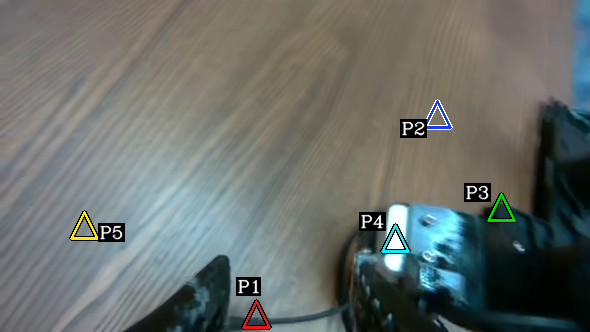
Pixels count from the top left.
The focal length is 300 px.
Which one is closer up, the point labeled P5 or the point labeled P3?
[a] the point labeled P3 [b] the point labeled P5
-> a
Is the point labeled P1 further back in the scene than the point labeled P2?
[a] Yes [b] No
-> b
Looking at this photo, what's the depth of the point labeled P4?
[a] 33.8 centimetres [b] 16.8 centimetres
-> b
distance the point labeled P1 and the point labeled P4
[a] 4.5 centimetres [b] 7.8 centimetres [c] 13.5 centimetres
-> c
